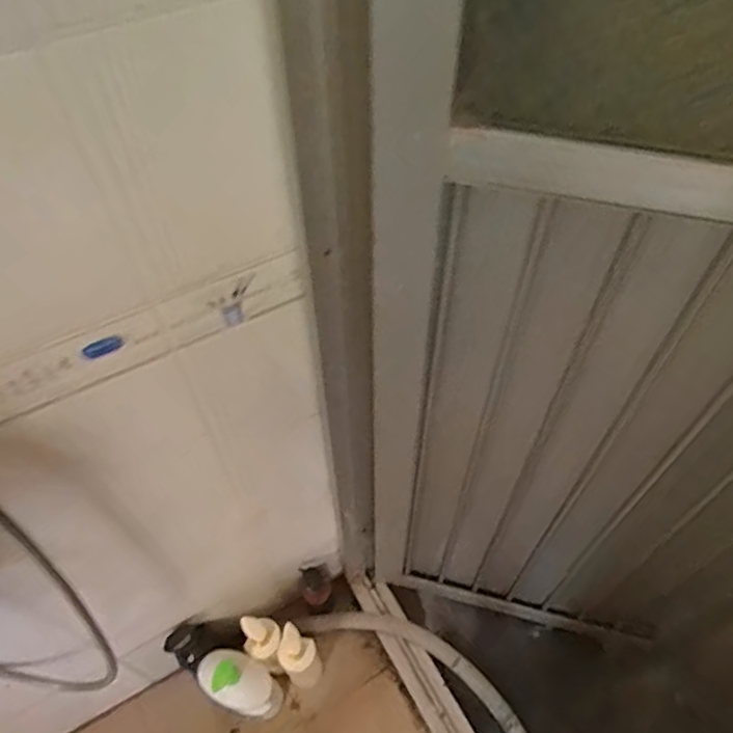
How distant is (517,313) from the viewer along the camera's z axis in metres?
0.653

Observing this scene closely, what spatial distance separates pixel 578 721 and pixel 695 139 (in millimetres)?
1322

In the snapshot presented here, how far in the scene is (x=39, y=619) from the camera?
36.48 inches

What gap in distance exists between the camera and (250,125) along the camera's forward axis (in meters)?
0.543

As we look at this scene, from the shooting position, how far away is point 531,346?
0.687 meters

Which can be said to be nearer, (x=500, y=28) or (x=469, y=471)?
(x=500, y=28)

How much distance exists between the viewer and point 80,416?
66.3 cm

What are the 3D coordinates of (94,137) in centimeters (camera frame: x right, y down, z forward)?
(-20.2, -17.0, 45.0)

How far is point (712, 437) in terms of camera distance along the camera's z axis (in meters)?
0.753

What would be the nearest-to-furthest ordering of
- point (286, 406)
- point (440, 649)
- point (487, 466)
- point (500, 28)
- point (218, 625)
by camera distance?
point (500, 28)
point (286, 406)
point (487, 466)
point (218, 625)
point (440, 649)

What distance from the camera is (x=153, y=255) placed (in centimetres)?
57.3

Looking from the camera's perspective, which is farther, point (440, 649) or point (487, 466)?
point (440, 649)

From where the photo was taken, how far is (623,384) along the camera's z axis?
0.704 metres

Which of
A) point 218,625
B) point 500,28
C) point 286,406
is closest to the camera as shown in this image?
point 500,28

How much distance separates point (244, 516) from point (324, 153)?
0.705 m

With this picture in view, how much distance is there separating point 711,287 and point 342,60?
380mm

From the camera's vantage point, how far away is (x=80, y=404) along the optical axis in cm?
64.9

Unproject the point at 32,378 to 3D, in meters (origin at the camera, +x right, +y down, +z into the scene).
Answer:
(-0.327, 0.012, 0.594)

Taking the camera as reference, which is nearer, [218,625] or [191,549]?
[191,549]

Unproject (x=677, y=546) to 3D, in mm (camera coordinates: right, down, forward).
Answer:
(490, 284, 956)

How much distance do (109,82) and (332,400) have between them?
0.503 meters

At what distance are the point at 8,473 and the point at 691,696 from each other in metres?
1.340

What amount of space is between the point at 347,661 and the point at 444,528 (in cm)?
44.5
